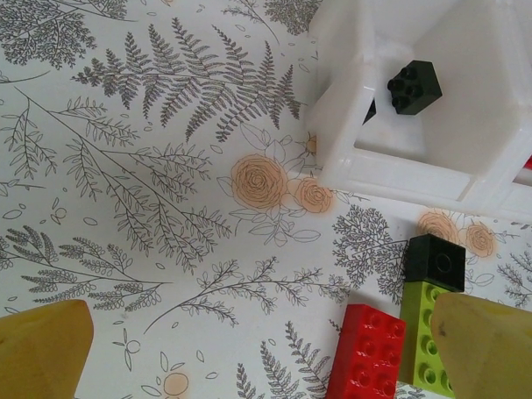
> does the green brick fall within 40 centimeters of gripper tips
Yes
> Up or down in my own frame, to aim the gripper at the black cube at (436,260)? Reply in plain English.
The gripper should go down.
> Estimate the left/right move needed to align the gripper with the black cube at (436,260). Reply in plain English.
Just about 11.9 centimeters right.
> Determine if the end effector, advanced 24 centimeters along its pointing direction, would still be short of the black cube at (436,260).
No
